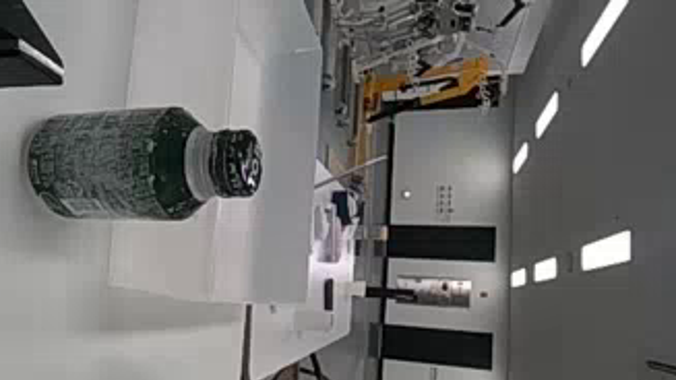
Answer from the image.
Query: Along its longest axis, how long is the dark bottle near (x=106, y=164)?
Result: Approx. 138 mm.
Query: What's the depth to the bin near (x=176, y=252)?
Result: Approx. 318 mm.
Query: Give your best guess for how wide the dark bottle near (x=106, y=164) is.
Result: Approx. 59 mm.
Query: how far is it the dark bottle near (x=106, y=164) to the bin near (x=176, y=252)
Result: Approx. 93 mm.
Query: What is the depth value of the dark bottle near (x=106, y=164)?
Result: Approx. 242 mm.
